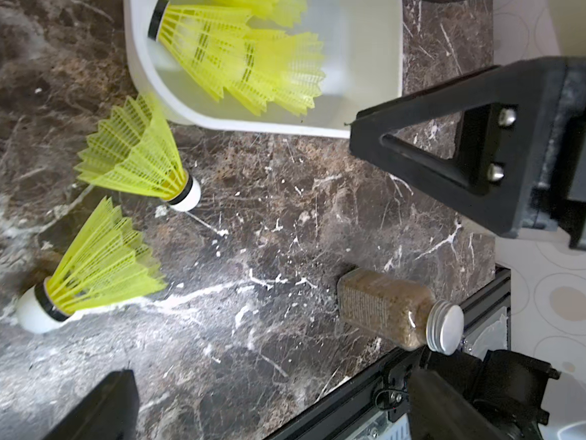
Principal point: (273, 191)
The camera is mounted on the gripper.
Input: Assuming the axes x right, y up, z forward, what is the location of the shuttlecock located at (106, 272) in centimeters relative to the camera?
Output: [-9.3, -4.1, 19.1]
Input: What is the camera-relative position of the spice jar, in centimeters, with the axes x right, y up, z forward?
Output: [11.6, -9.9, 31.7]
